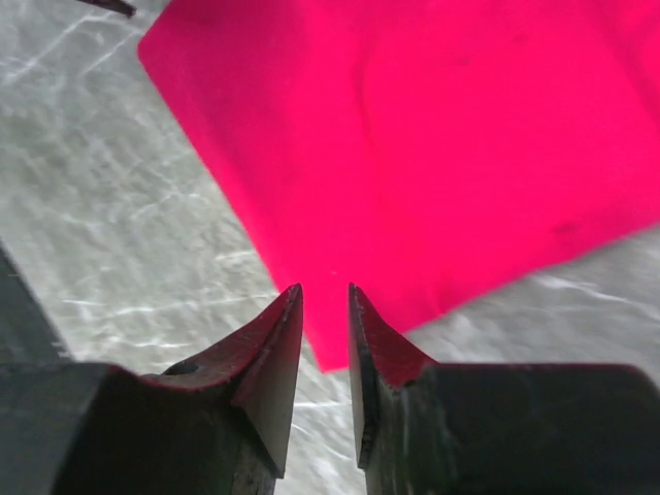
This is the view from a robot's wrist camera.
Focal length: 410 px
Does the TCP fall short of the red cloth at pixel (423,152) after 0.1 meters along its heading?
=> no
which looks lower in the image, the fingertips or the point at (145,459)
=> the point at (145,459)
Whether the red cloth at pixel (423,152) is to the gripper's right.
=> yes
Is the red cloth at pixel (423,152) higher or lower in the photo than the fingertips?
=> higher
